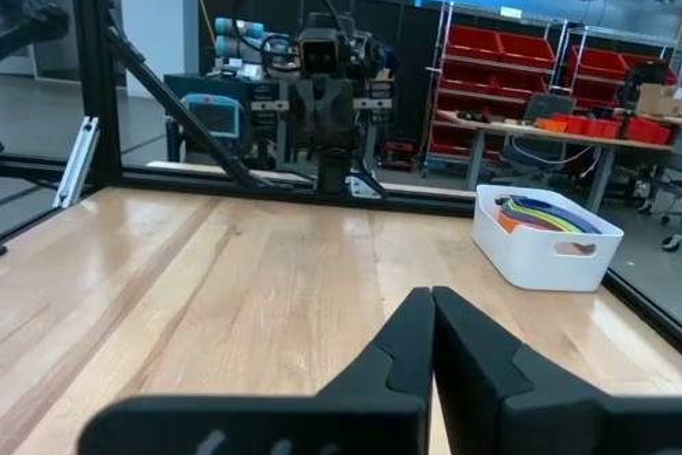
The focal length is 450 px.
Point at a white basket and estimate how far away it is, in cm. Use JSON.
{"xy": [525, 251], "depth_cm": 51.6}
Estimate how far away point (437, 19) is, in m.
3.616
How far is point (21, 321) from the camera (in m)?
0.357
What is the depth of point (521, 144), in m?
3.639
